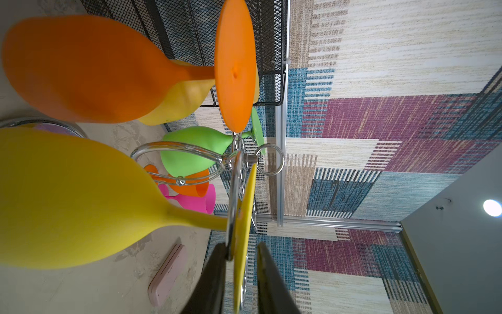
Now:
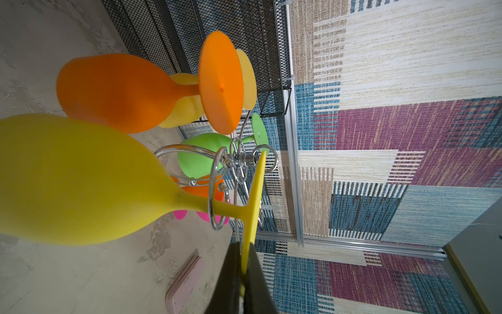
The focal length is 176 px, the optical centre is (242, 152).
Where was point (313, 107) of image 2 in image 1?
[304, 94]
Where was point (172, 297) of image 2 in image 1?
[155, 290]
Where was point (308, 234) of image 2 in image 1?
[287, 214]
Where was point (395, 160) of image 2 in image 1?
[374, 149]
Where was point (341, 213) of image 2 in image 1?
[319, 196]
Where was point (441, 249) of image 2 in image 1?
[399, 223]
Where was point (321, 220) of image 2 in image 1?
[300, 202]
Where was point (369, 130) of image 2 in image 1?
[355, 119]
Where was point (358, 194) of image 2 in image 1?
[337, 179]
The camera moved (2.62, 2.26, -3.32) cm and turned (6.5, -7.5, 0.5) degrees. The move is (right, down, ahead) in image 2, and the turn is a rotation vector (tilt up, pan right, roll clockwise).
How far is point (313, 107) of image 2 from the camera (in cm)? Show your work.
Match in image 1: (304, 94)
Lens distortion: small
Corrected for the turn = (304, 94) rotated by (-6.5, 7.5, -0.5) degrees = (328, 112)
Disparity in x = 328 − 313 = 15 px
Pixels from centre = 328 − 242 = 86 px
Depth = (focal length × move right − pixels from centre × move ahead) / disparity = (176 × 2.62 − 86 × (-3.32)) / 15 = (461.12 − (-285.52)) / 15 = 746.64 / 15 = 49.8 cm
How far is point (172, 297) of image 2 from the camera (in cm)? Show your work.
Match in image 1: (155, 290)
Lens distortion: small, but non-square pixels can throw off triangulation
Estimated depth ≈ 50.1 cm
